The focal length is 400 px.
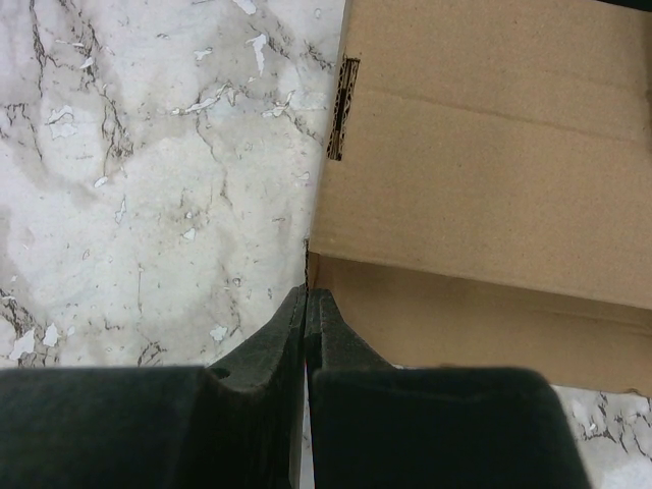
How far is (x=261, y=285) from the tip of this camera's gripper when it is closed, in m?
0.033

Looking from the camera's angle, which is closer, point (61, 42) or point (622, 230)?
point (622, 230)

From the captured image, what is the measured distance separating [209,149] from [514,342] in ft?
0.507

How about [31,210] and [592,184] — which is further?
[31,210]

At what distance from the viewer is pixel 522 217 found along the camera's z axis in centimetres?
12.3

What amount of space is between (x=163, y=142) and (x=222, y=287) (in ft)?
0.229

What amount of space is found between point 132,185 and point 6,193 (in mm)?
52

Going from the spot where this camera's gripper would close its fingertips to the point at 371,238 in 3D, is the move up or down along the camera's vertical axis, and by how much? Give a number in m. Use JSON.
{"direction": "up", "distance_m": 0.020}

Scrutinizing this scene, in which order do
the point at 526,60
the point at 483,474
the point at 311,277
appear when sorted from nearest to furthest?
the point at 483,474
the point at 526,60
the point at 311,277

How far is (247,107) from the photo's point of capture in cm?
18.2

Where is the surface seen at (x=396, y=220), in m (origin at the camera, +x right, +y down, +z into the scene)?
(0.021, -0.008, 0.121)

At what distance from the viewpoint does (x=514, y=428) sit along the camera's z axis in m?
0.031

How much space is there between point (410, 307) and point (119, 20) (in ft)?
0.597

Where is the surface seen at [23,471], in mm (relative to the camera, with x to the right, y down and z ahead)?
(-22, 16, 29)

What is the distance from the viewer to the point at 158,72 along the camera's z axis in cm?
18.0

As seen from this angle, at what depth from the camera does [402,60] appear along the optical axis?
0.385 feet

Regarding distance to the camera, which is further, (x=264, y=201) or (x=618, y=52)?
(x=264, y=201)

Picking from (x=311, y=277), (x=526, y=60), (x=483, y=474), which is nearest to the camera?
(x=483, y=474)

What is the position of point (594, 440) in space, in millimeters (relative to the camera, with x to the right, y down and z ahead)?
(120, 87, 179)

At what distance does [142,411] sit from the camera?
3.2cm

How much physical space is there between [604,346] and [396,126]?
12.9cm

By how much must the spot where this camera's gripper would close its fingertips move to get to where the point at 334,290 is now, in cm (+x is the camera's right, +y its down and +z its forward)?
(1.0, 0.0, 1.5)

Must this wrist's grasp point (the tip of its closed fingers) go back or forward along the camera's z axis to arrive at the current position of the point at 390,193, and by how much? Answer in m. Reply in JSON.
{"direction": "back", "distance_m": 0.029}

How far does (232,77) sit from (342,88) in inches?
3.38

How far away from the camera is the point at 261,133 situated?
0.181 m

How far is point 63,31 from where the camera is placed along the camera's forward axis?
0.585ft

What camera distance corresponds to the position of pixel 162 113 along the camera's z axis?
178 millimetres
